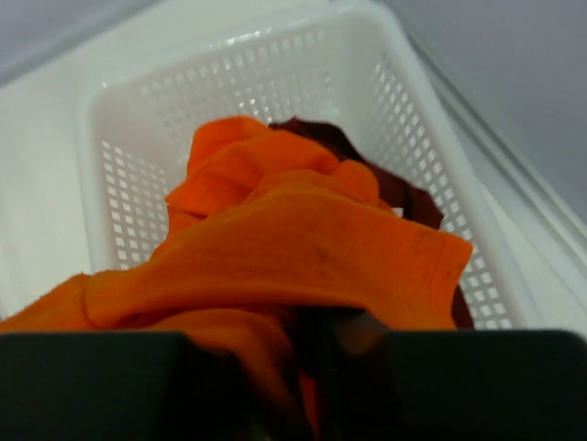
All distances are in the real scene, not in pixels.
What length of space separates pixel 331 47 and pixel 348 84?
3.4 centimetres

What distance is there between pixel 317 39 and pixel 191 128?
0.14 metres

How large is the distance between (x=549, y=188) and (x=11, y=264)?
530mm

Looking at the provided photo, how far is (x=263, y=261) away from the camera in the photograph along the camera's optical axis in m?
0.09

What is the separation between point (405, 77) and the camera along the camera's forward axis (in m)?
0.27

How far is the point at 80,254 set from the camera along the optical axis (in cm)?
35.0

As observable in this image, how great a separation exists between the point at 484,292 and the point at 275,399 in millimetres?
218

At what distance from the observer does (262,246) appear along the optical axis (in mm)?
97

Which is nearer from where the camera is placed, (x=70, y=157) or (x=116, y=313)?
(x=116, y=313)

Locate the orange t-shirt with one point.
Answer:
[303,239]

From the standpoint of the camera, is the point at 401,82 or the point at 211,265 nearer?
the point at 211,265

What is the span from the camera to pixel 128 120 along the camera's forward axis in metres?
0.30

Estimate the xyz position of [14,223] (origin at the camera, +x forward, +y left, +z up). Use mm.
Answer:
(363, 289, 1)

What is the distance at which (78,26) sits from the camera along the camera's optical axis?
0.42m

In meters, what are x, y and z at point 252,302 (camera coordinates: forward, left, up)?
(0.089, 0.011, -0.019)

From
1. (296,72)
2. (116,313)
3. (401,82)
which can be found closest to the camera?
(116,313)

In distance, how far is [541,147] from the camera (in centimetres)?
34.5

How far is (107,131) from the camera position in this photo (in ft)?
0.92
